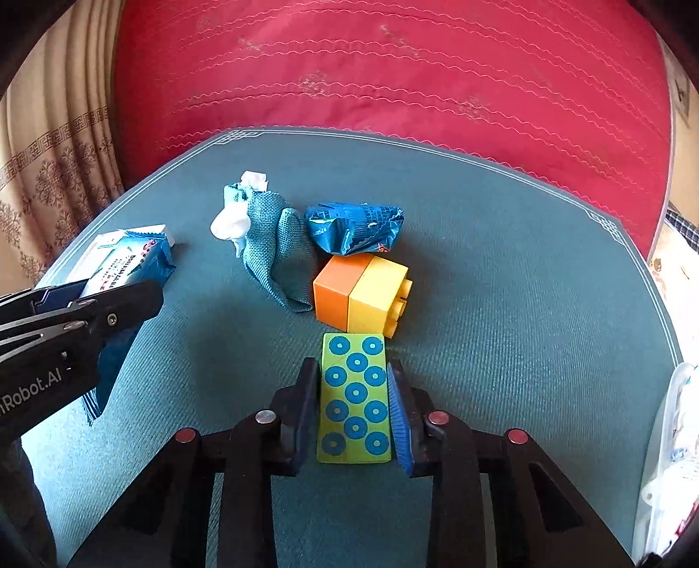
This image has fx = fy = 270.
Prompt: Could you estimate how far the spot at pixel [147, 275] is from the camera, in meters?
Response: 0.107 m from the camera.

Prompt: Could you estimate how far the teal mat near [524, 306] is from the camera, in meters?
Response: 0.161 m from the camera.

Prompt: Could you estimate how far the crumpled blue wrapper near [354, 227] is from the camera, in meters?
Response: 0.122 m from the camera.

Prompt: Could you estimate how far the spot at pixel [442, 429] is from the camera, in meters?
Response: 0.071 m from the camera.

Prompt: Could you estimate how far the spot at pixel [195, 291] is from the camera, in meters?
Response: 0.159 m from the camera.

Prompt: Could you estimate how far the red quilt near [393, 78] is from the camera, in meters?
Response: 0.382 m from the camera.

